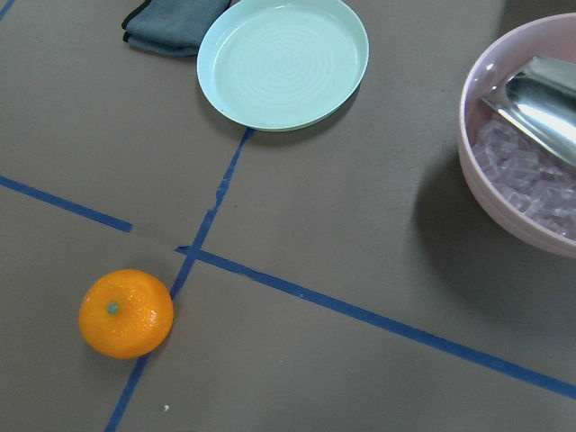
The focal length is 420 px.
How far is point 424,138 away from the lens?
0.41 metres

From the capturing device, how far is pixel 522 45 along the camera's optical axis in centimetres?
34.2

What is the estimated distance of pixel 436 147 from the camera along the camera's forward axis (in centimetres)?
40.4

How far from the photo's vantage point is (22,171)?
459 mm

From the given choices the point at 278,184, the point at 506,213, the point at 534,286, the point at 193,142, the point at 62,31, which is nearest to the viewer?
the point at 506,213

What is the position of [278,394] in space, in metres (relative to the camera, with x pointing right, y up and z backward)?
(-0.009, -0.151, -0.348)

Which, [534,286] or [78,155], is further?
[78,155]

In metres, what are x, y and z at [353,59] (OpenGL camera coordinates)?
(0.069, 0.166, -0.446)

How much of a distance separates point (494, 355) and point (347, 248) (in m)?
0.15

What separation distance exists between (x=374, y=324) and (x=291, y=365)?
0.08m

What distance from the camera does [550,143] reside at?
325 mm

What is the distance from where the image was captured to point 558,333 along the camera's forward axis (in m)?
0.34

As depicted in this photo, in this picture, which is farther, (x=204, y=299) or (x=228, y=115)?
(x=228, y=115)

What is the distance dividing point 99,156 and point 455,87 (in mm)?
382

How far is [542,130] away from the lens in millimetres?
329

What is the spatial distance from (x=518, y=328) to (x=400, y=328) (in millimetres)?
95

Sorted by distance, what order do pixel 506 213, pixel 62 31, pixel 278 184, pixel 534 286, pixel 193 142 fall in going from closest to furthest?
1. pixel 506 213
2. pixel 534 286
3. pixel 278 184
4. pixel 193 142
5. pixel 62 31

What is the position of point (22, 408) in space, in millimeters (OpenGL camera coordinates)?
(-239, -174, -372)

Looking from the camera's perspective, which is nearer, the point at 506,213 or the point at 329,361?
the point at 506,213

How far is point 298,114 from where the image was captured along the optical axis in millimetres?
432

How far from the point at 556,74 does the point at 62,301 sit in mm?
483

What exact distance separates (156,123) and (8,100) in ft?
0.65

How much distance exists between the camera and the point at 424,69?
435 millimetres
